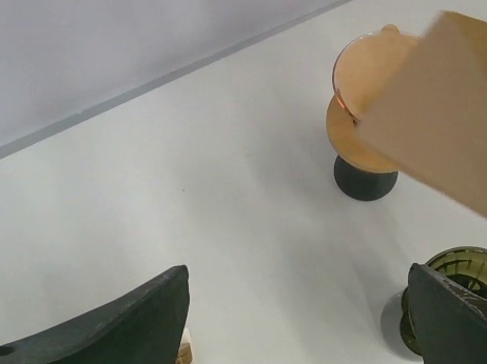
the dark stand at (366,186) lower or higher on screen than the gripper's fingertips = Higher
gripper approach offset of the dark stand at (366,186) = 30.6cm
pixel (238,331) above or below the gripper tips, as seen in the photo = Below
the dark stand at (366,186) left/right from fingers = Right 8.7cm
